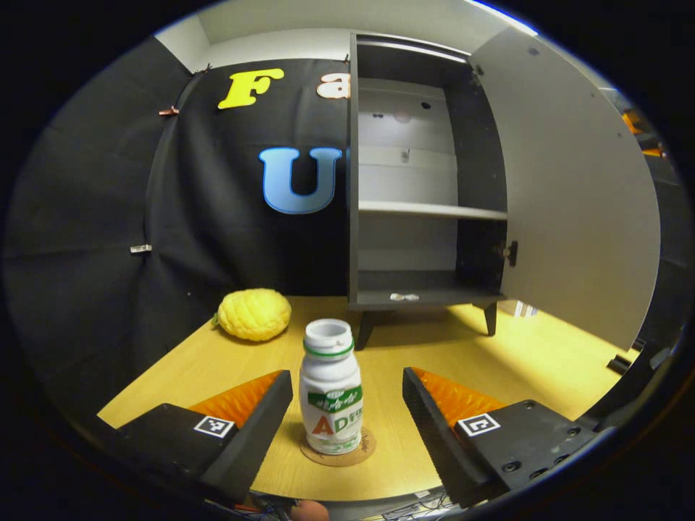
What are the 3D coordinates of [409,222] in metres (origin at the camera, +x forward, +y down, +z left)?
(0.636, -0.123, -0.176)

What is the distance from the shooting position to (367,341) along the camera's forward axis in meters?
0.474

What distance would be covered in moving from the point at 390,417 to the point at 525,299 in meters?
0.347

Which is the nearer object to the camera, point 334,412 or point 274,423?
point 274,423

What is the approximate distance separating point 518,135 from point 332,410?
599mm

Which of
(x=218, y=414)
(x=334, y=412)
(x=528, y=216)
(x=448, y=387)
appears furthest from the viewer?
(x=528, y=216)

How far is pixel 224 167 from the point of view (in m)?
0.731

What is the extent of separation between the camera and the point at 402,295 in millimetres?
454

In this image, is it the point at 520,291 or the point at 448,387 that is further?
the point at 520,291

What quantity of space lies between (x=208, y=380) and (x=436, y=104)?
109.3 centimetres

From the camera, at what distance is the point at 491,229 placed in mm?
478

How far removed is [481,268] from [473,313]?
20.0cm

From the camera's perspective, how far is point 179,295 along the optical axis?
29.78 inches

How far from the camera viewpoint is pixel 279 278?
0.813m

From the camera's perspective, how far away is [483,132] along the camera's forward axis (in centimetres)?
44.7

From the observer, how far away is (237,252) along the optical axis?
2.541 feet

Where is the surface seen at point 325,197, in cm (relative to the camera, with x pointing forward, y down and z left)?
(80.0, -25.8, 7.9)

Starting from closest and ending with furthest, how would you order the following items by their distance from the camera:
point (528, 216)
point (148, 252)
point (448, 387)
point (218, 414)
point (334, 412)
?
point (218, 414) → point (448, 387) → point (334, 412) → point (528, 216) → point (148, 252)

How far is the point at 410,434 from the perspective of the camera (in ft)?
0.746

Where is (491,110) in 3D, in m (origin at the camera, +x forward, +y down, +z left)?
(0.377, -0.433, -0.363)

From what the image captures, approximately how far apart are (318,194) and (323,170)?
10.6 centimetres

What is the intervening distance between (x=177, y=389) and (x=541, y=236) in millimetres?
739

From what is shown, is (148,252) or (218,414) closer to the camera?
(218,414)
